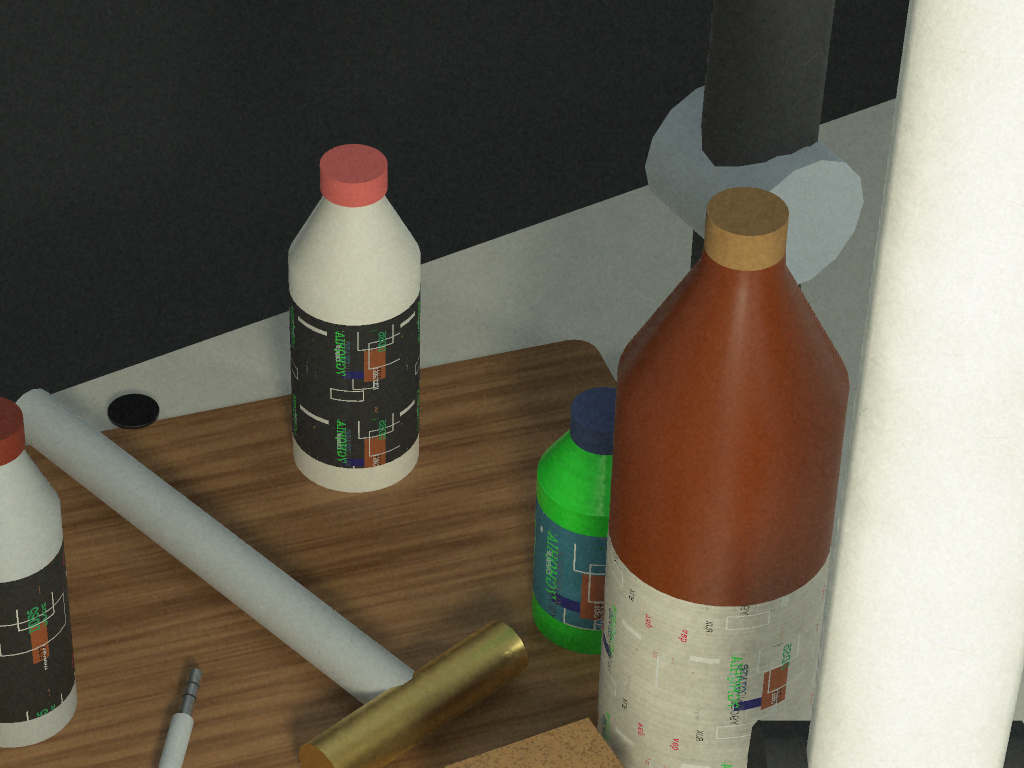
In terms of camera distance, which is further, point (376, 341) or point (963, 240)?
point (376, 341)

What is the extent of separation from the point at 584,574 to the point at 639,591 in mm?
156

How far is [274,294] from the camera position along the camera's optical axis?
205.3 cm

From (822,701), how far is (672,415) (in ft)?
0.627

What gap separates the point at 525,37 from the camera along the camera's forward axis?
6.703 feet

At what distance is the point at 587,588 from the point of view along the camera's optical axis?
1.421m

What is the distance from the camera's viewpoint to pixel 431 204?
208.2 cm

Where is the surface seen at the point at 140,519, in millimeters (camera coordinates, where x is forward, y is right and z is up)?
(1484, -170, -62)

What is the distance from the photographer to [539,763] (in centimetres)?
128.3

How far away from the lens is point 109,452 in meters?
1.505

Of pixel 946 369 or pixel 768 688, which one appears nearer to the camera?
pixel 946 369

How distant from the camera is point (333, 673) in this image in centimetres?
141.3

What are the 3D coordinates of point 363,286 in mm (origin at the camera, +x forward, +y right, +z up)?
(1450, -66, 43)

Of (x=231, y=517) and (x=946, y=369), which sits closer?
(x=946, y=369)

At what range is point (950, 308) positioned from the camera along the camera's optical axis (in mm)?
892

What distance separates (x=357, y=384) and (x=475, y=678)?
0.160m

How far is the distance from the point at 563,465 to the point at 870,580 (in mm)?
429

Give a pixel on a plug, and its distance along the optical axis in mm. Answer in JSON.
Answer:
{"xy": [181, 724], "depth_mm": 1393}

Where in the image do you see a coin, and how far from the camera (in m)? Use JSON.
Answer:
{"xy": [133, 411], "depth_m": 1.564}
